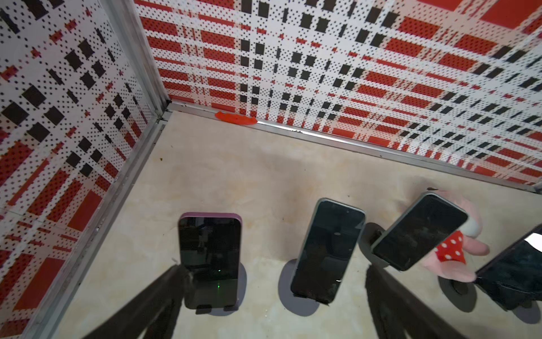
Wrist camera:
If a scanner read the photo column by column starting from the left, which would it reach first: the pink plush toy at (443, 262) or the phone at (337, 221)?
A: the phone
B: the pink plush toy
A
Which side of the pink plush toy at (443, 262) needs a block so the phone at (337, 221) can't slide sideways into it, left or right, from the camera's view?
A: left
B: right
A
